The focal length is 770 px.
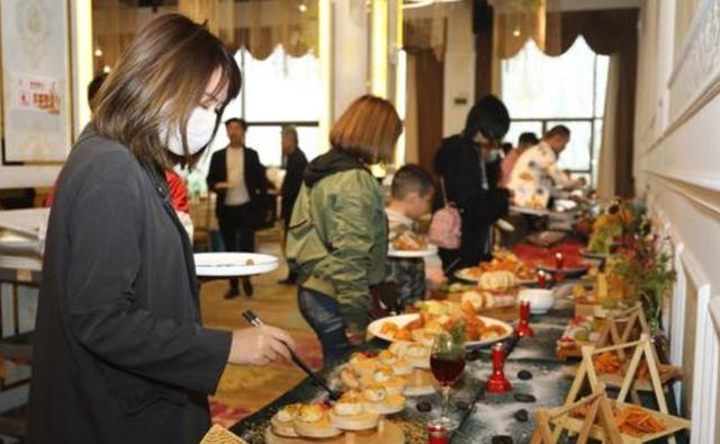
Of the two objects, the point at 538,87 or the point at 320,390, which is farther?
the point at 538,87

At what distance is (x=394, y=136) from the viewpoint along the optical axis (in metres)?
2.69

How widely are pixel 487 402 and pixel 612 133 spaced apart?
33.5ft

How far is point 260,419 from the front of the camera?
5.08 feet

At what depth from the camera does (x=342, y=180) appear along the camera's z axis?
254cm

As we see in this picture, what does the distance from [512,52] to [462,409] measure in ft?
27.1

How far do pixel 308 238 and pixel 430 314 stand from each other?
0.53m

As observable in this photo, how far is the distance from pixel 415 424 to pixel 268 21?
739cm

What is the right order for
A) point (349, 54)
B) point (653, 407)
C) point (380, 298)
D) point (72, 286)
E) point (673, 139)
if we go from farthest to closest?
1. point (349, 54)
2. point (380, 298)
3. point (673, 139)
4. point (653, 407)
5. point (72, 286)

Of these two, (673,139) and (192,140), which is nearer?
(192,140)

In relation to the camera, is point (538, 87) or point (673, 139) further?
point (538, 87)

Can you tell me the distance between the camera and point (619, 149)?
11102 millimetres

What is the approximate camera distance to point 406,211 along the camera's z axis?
11.8 ft

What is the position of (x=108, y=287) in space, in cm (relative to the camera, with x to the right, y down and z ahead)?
(-39, 10, 118)

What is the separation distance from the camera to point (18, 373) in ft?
10.8

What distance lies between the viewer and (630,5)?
10.5 metres

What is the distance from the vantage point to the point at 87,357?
4.16 feet

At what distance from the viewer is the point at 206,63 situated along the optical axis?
51.8 inches

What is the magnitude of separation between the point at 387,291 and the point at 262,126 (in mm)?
10030

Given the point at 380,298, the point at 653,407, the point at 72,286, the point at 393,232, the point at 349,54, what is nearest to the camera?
the point at 72,286

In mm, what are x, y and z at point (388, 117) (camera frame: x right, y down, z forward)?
(100, -362, 2666)

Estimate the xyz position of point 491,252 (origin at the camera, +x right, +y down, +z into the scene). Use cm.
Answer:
(81, 19, 476)

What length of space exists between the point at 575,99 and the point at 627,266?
32.5ft
